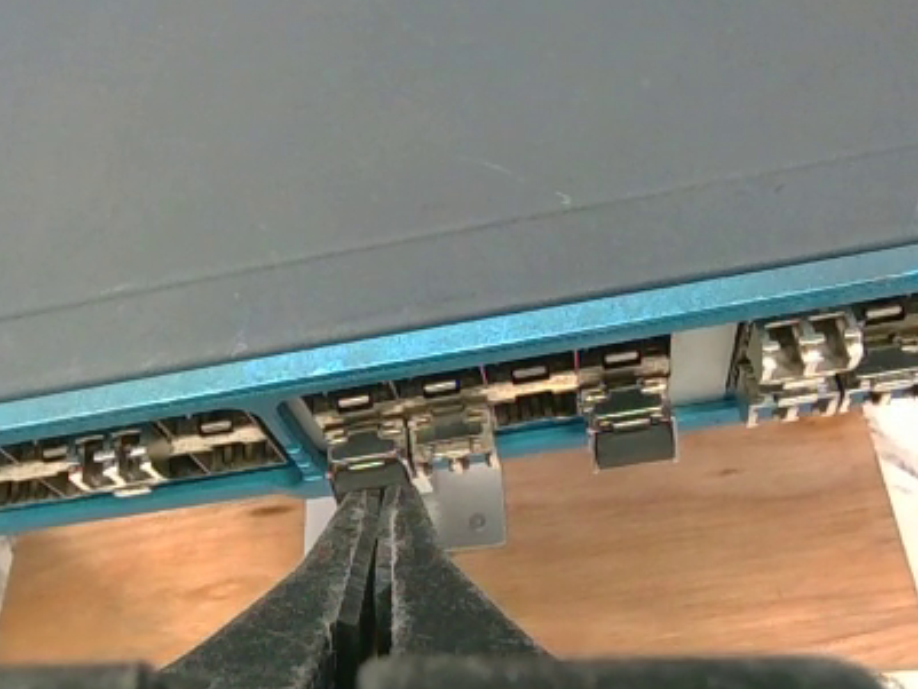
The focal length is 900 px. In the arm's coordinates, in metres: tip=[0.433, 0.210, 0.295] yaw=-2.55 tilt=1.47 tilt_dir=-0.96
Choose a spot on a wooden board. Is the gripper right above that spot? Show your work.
Wooden board: pixel (747, 545)
Where the gripper would land: (386, 504)
Error right in the picture ≈ 0.095 m
Error up in the picture ≈ 0.097 m, ignoring height (the point only appears below the landing spot because of the viewpoint)
Picture right, in the arm's axes = (cos(yaw), sin(yaw)) = (cos(-2.55), sin(-2.55)) = (-0.830, -0.558)
Picture up, in the arm's axes = (-sin(yaw), cos(yaw)) = (0.558, -0.830)
Move = error right * picture right + error up * picture up = 0.095 * (-0.830, -0.558) + 0.097 * (0.558, -0.830) = (-0.025, -0.134) m
Goal = tip + move = (0.433, 0.210) + (-0.025, -0.134) = (0.408, 0.076) m
Distance to move = sqrt((-0.025)^2 + (-0.134)^2) = 0.136 m
Lined up (within 0.02 m)? 0.136 >= 0.02, so no
